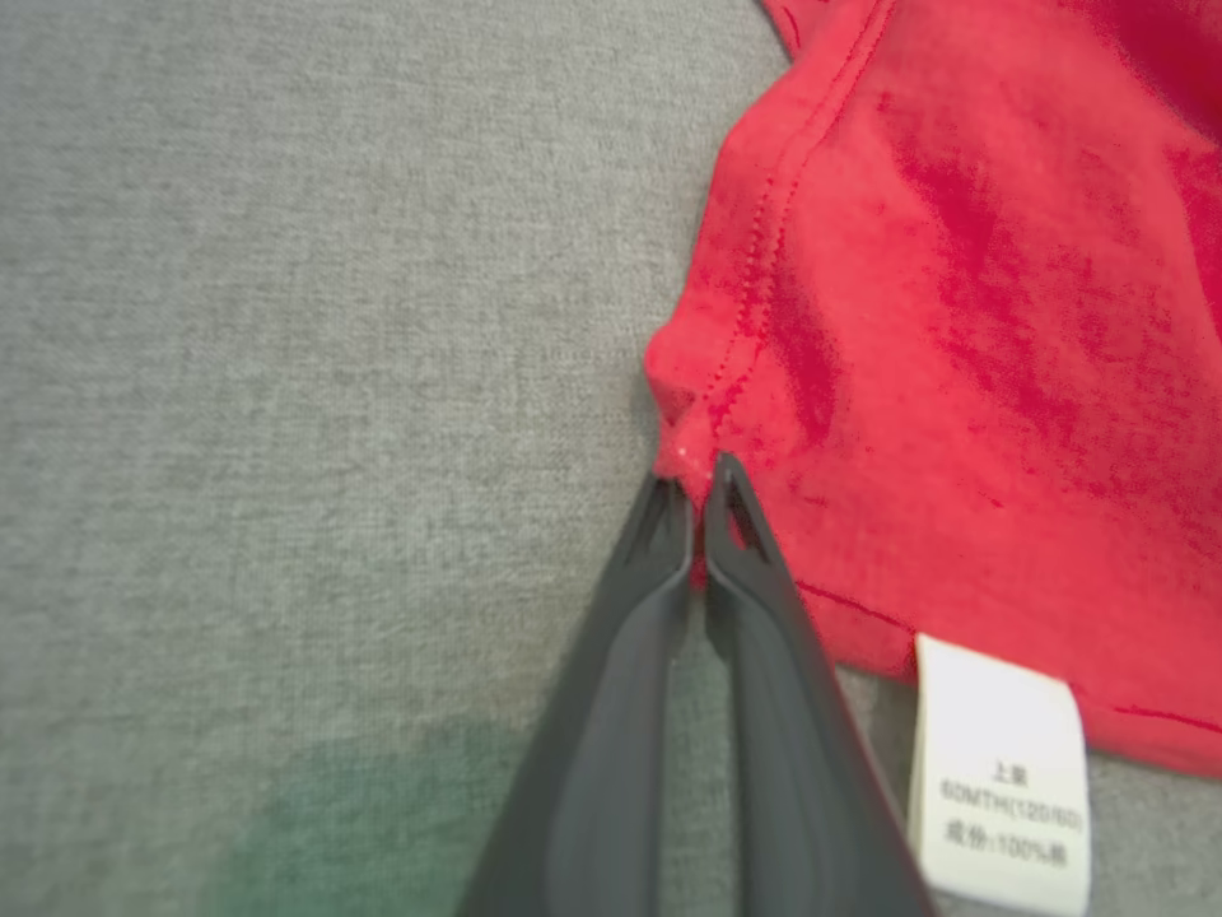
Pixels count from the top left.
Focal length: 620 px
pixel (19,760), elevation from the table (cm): 0.0
